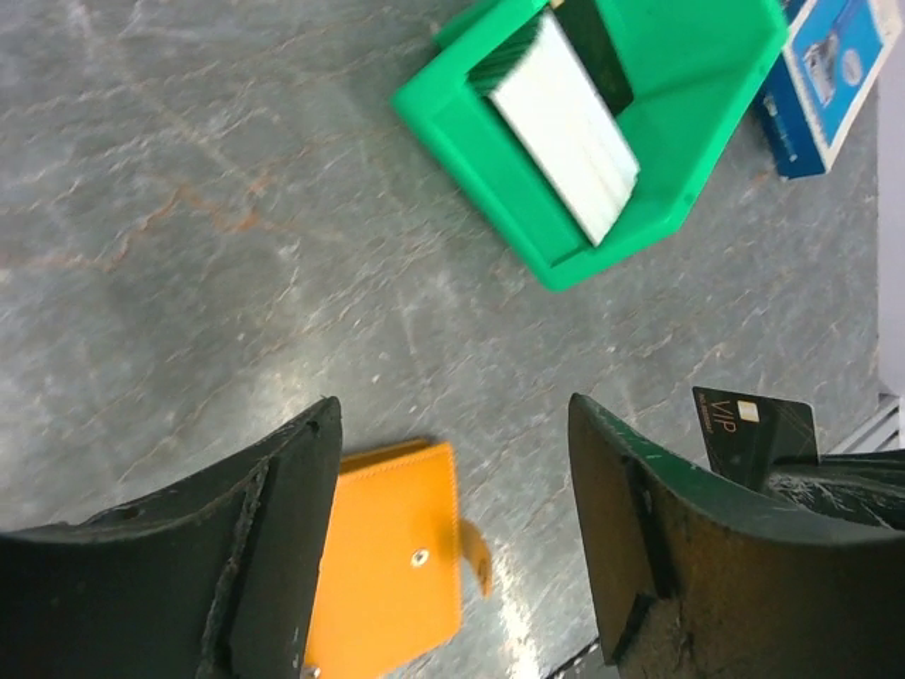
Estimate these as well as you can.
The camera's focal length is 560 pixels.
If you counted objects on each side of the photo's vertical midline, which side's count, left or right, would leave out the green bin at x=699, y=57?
left

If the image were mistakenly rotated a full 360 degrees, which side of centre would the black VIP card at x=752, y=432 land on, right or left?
right

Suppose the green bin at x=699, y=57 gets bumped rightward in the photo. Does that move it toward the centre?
no

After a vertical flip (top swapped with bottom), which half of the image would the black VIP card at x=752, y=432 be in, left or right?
right

